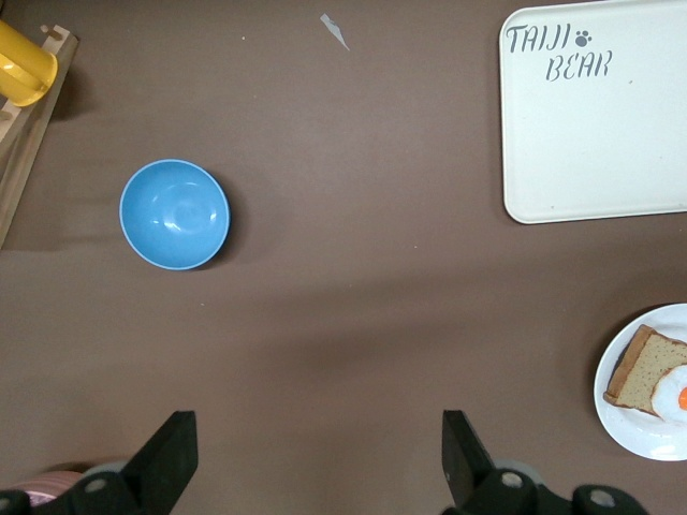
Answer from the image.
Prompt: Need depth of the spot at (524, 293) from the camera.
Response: approx. 56.4 cm

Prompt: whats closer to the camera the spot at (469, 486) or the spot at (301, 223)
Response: the spot at (469, 486)

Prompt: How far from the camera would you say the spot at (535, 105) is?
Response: approx. 53.0 cm

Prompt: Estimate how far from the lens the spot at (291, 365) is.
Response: approx. 58.3 cm

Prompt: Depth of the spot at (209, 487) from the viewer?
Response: approx. 61.2 cm

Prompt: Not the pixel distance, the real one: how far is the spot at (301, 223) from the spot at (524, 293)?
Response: approx. 31.7 cm

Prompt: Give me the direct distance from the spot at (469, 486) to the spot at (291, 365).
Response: approx. 48.9 cm

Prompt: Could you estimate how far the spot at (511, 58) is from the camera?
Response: approx. 52.2 cm

